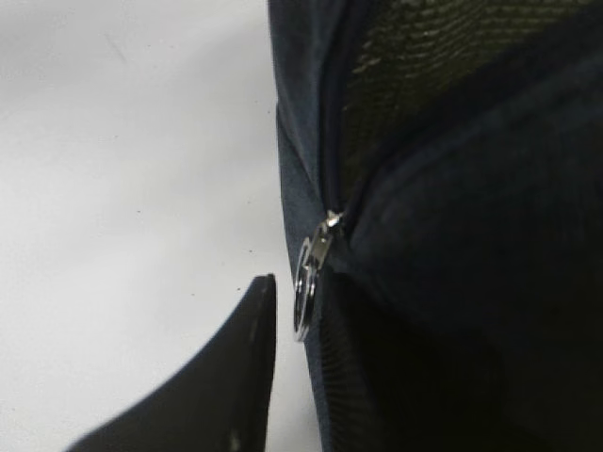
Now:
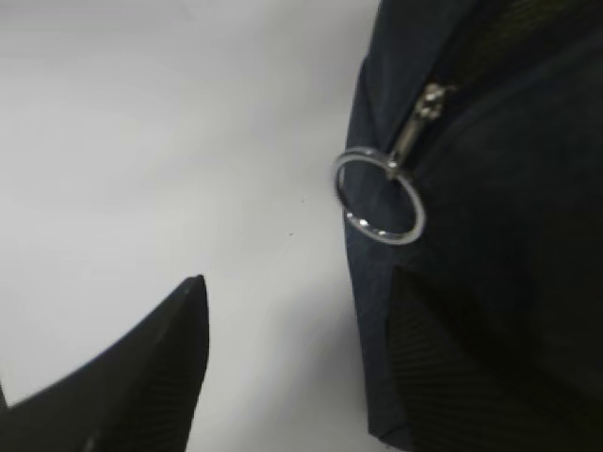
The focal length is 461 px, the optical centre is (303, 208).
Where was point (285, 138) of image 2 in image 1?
[219, 182]
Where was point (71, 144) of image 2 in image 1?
out of view
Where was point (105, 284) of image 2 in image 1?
[21, 365]
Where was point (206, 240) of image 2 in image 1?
[134, 304]
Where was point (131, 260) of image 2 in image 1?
[49, 335]
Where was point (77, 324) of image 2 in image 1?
out of view
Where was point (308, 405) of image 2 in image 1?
out of view
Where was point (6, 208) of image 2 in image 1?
out of view
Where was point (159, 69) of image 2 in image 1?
[82, 118]
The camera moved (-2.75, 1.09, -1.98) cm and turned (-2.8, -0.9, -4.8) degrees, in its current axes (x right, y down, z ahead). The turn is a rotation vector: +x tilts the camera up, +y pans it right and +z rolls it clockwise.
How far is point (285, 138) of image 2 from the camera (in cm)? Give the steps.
Match in image 1: (219, 182)
Lens distortion: small
With the camera's turn undone = (219, 182) rotated by (2.8, 0.9, 4.8) degrees = (230, 153)
Disparity in x = 230 - 285 = -55 px
Pixels from centre = 230 - 303 = -73 px
Depth = (focal length · move right - pixels from centre · move ahead) / disparity = (461 · (-2.75) - (-73) · (-1.98)) / (-55) = (-1267.75 - 144.54) / (-55) = -1412.29 / (-55) = 25.7 cm
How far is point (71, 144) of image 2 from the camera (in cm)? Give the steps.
Match in image 1: out of view, so can't triangulate
Estimated depth ≈ 25.6 cm
